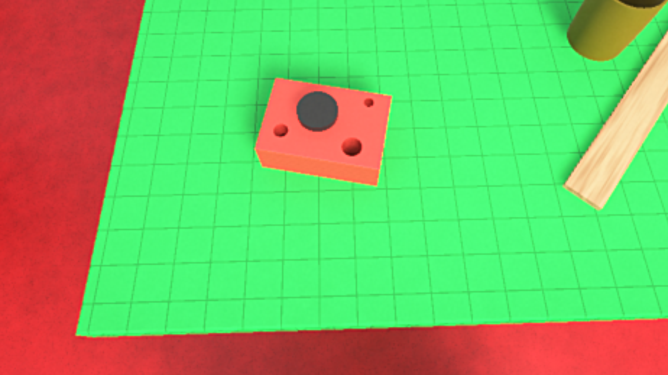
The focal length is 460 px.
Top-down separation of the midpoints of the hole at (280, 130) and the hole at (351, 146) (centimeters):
6 centimeters
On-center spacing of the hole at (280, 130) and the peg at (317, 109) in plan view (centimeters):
3 centimeters
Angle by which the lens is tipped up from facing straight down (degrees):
21°
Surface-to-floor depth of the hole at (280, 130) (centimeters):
2 centimeters
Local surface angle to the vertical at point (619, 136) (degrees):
90°
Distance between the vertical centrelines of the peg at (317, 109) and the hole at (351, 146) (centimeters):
4 centimeters
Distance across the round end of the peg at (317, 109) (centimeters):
3 centimeters
